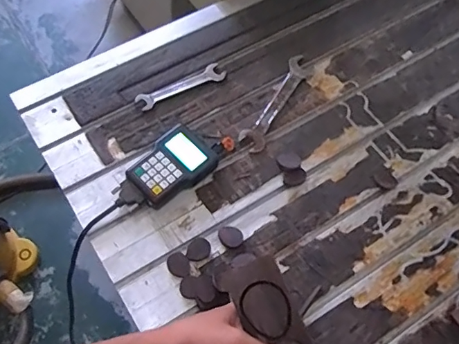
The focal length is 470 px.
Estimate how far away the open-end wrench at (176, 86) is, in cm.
94.0
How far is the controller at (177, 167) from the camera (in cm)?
85.0
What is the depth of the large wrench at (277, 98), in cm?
93.5
